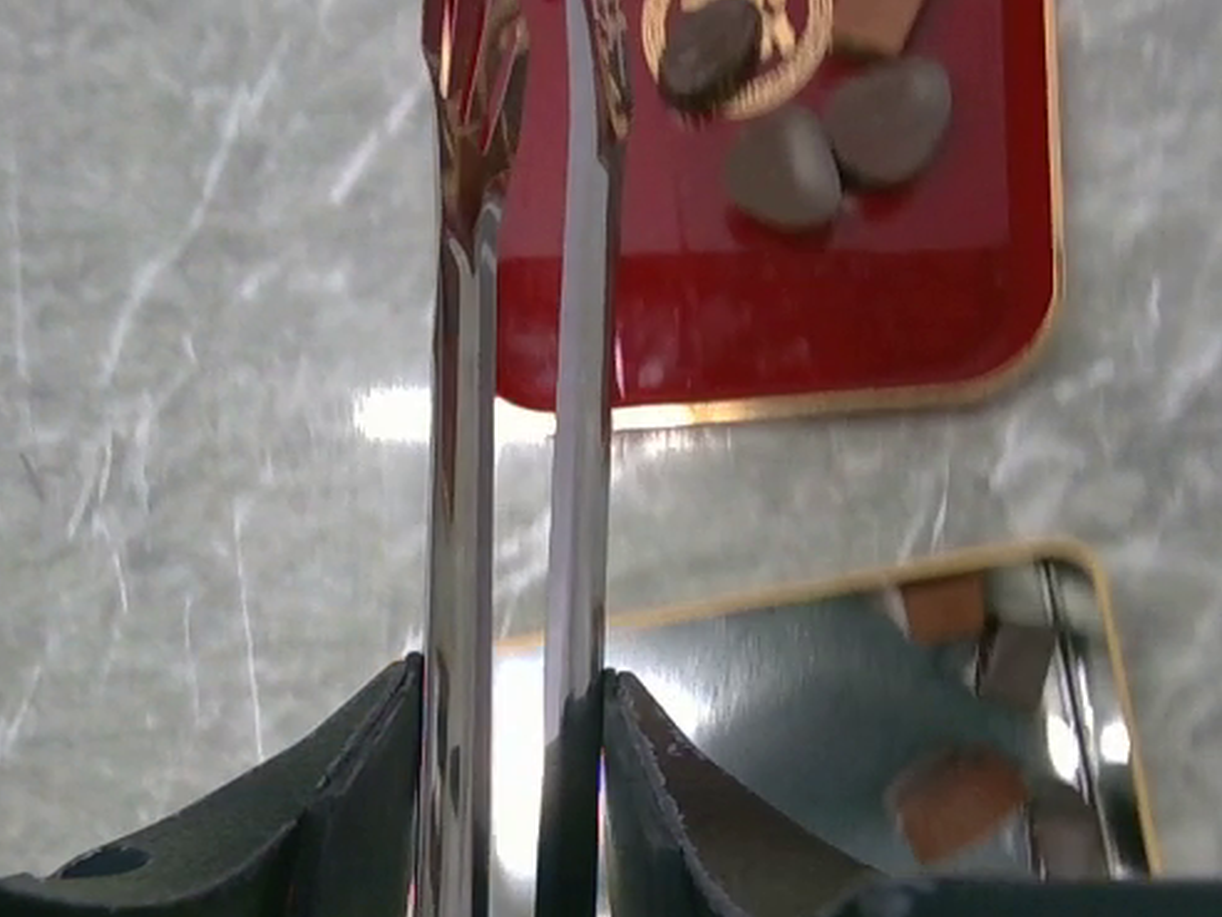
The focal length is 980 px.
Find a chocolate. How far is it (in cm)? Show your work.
Pixel: (783, 167)
Endpoints: (758, 120), (802, 230)
Size in pixels = sqrt((802 - 758)^2 + (230 - 120)^2) = 118 px
Real size ≈ 3.3 cm
Distance = focal length * real size / size in pixels = 980 * 3.3 / 118 = 27.4 cm
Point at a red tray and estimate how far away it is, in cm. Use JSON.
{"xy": [830, 346], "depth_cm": 28.4}
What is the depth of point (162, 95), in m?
0.329
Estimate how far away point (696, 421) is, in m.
0.293
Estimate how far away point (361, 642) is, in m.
0.323
